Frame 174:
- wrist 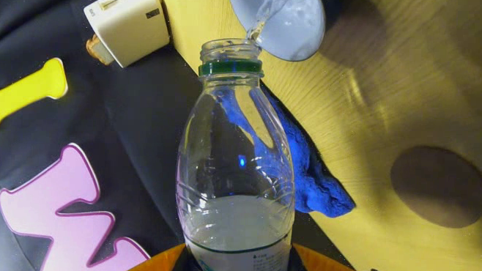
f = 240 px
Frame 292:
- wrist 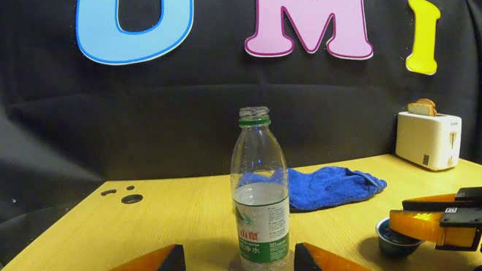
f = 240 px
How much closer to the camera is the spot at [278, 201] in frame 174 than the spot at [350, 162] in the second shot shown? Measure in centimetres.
55.9 centimeters
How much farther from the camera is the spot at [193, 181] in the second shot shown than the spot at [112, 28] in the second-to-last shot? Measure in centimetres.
20.3 centimeters
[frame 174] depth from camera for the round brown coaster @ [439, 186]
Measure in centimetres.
approximately 14.4 centimeters
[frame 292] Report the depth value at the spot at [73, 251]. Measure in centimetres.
approximately 27.7 centimeters
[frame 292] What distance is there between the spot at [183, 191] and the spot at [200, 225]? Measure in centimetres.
approximately 16.7 centimeters
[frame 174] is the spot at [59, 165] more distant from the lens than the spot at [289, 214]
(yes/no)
yes
